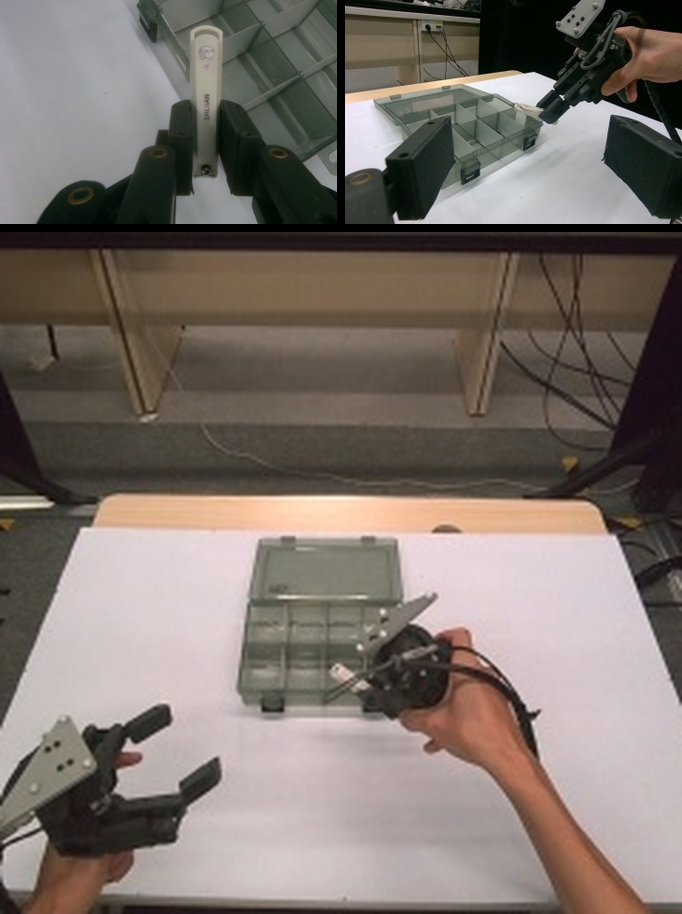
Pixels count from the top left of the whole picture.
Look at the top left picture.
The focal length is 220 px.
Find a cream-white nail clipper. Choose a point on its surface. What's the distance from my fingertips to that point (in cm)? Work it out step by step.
Where the fingertips would meet: at (201, 115), depth ≈ 11.2 cm
Cream-white nail clipper: at (205, 89), depth ≈ 8.5 cm
Forward = object depth - fingertip depth = 8.5 - 11.2 = -2.7 cm
Right of the fingertips ≈ -0.1 cm
Down from the fingertips ≈ -1.2 cm
Straight-line distance = √(forward² + right² + down²) = √((-2.7)² + (-0.1)² + (-1.2)²) = 3.0 cm
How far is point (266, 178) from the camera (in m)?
0.063
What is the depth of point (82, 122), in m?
0.178
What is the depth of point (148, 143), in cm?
17.5
